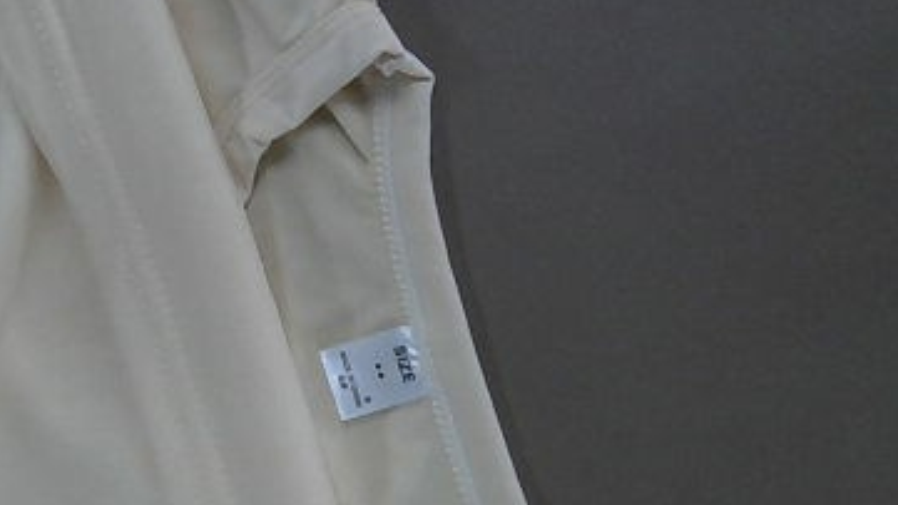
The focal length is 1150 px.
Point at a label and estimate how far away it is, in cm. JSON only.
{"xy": [376, 371], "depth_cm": 31.2}
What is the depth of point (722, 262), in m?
0.290
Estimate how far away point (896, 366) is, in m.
0.279
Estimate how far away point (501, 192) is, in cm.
30.5
